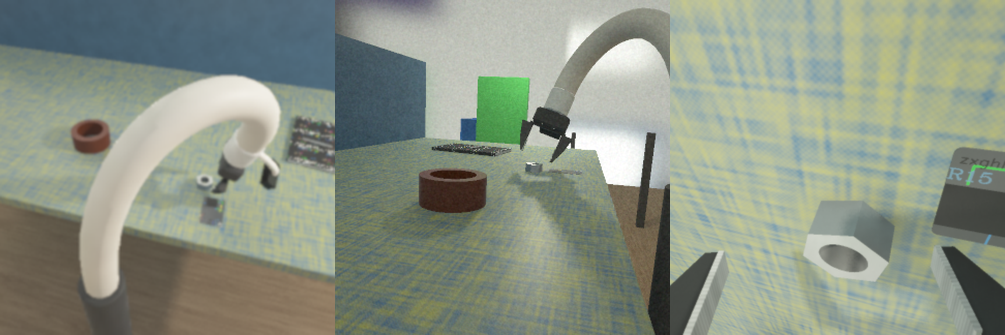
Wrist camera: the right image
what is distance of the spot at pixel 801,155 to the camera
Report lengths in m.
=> 0.135 meters.
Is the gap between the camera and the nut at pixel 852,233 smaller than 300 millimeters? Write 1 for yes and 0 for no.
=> 1
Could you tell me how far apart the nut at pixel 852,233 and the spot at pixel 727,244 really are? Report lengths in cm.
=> 12.9 centimeters.
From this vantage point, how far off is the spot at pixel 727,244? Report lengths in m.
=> 0.223 meters.
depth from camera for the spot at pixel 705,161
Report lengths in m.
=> 0.158 meters.
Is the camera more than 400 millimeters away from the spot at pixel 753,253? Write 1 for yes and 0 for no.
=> 0
